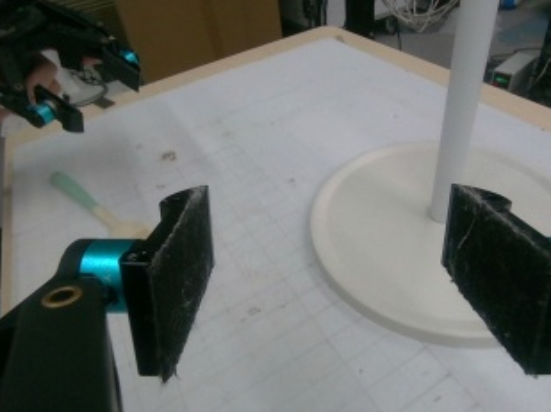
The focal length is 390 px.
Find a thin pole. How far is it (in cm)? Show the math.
Position in the image: (464, 98)
Endpoints: (447, 99), (477, 105)
Span in pixels = √((477 − 447)² + (105 − 99)²) = 31 px
Physical span ≈ 1.8 cm
Depth = focal length × physical span / span in pixels = 390 × 1.8 / 31 = 22.6 cm
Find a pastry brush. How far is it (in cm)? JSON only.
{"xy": [95, 206], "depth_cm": 38.8}
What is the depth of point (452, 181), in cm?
27.1
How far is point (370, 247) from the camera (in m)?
0.292
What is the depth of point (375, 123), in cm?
43.8
